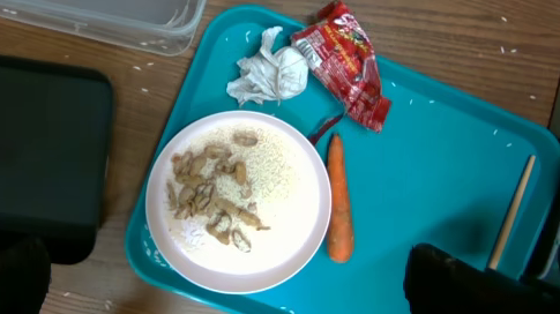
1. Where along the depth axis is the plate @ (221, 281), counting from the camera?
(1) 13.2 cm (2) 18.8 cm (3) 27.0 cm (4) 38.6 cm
(4) 38.6 cm
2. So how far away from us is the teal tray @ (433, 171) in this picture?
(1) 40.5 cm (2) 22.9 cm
(1) 40.5 cm
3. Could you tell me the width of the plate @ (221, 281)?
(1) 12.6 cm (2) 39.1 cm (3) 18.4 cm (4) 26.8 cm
(3) 18.4 cm
